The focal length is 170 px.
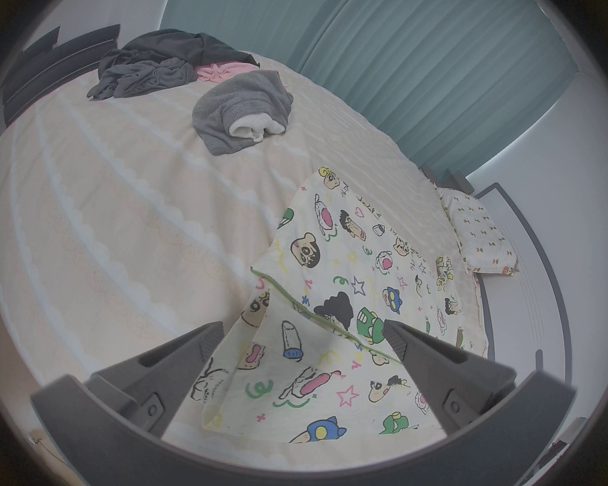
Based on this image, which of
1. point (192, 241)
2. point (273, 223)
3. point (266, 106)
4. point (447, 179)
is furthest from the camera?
point (447, 179)

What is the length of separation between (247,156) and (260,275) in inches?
6.98

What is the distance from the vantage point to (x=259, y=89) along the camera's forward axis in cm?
20.4

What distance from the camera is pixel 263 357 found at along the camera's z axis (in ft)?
0.372

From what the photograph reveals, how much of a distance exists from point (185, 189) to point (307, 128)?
1.134 feet

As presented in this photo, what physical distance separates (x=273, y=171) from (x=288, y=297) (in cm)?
18.1

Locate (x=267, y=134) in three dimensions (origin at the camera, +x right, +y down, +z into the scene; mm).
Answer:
(-66, -196, 271)

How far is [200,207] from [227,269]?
0.242 feet

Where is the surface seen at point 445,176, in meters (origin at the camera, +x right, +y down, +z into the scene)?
(1.335, -0.625, 1.247)

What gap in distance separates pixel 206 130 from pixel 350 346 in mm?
331

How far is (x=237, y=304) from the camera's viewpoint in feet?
0.457

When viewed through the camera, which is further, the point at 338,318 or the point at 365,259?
the point at 365,259

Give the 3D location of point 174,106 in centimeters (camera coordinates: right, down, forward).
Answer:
(-23.6, -24.9, 20.5)

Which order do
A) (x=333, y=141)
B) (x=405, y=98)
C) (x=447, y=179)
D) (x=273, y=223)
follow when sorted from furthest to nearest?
(x=447, y=179)
(x=405, y=98)
(x=333, y=141)
(x=273, y=223)

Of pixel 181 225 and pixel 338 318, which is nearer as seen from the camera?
pixel 181 225

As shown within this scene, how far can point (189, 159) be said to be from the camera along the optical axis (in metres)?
0.180

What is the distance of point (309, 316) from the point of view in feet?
0.503

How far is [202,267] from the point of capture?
138 mm

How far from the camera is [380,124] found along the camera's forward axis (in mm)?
1130

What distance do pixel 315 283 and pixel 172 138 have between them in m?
0.276

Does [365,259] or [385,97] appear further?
[385,97]

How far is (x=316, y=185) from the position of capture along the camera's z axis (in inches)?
9.87

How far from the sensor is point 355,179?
36.3cm
